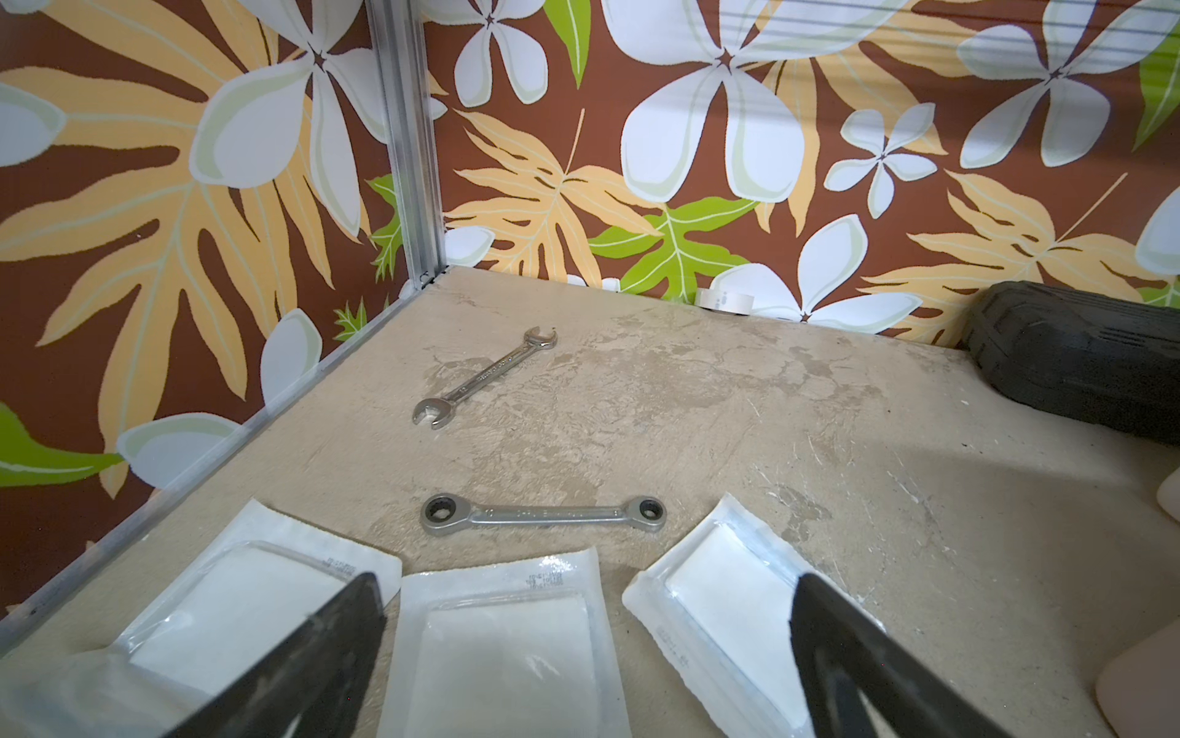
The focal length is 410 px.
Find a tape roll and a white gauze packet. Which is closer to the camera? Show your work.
Tape roll: pixel (719, 301), depth ~ 45.0 cm
White gauze packet: pixel (506, 665), depth ~ 17.6 cm
Comparison: 17.6 < 45.0
Closer: white gauze packet
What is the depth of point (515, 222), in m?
0.51
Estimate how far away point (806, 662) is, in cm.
8.9
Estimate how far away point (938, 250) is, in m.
0.44
